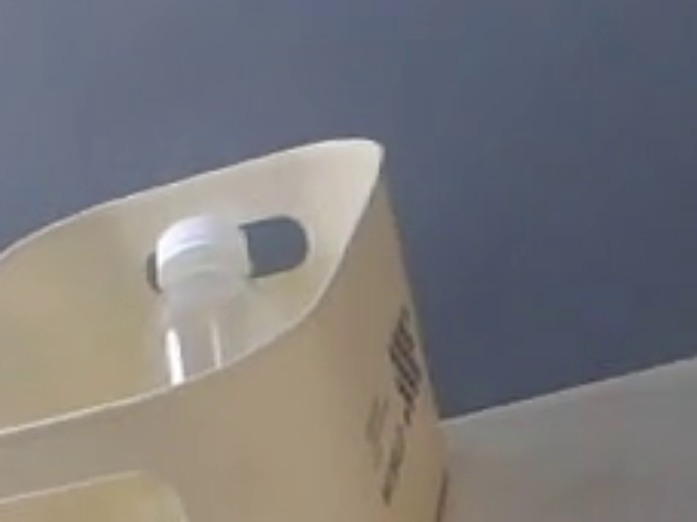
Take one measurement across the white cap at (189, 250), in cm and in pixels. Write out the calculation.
True size ≈ 3.9 cm
Endpoints: (157, 254), (245, 244)
Size in the image = √((245 − 157)² + (254 − 244)²) = 89 px
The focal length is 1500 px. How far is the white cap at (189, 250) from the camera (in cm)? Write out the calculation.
Distance = focal length × true size / size in the image = 1500 × 3.9 / 89 = 65.7 cm
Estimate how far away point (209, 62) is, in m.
0.942
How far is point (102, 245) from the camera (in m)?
0.675
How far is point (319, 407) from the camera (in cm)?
46.2
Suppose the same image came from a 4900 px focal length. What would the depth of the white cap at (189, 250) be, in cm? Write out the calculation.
Distance = focal length × true size / size in the image = 4900 × 3.9 / 89 = 214.7 cm
